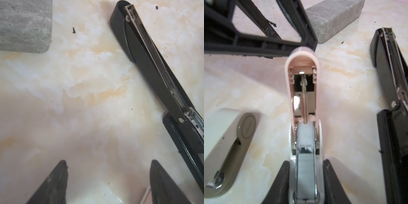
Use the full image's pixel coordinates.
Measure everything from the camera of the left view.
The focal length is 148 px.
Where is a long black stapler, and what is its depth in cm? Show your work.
Pixel: (153, 61)
Opposite edges: (165, 126), (194, 107)
Size in the image = √((194 − 165)² + (126 − 107)²) = 35 px
Real size ≈ 3.9 cm
Distance = focal length × real size / size in the image = 148 × 3.9 / 35 = 16.5 cm
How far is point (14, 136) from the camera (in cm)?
11.9
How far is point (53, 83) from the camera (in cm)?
14.2
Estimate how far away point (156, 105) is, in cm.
18.4
